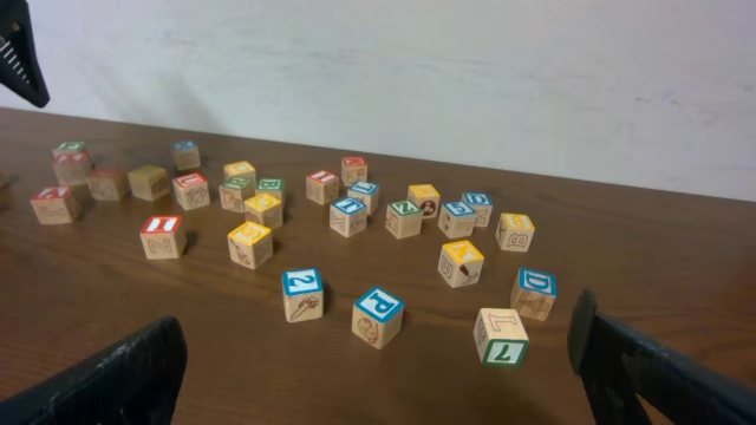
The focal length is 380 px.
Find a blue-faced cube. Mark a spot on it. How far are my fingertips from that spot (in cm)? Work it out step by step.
Where the fingertips would meet: at (373, 351), depth ≈ 9.5 cm
Blue-faced cube: at (534, 288), depth ≈ 32.6 cm
Ahead = object depth − fingertip depth = 32.6 − 9.5 = 23.1 cm
Right of the fingertips ≈ 13.7 cm
Down from the fingertips ≈ 3.2 cm
Total distance = √(ahead² + right² + down²) = √(23.1² + 13.7² + 3.2²) = 27.0 cm
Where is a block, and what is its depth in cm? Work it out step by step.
Position in the image: (379, 307)
Opposite edges: (355, 302), (398, 331)
Size in pixels = √((398 − 355)² + (331 − 302)²) = 52 px
True size ≈ 4.2 cm
Depth = focal length × true size / size in pixels = 380 × 4.2 / 52 = 30.7 cm
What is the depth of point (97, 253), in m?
0.368
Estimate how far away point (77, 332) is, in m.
0.290
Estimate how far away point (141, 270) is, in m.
0.352
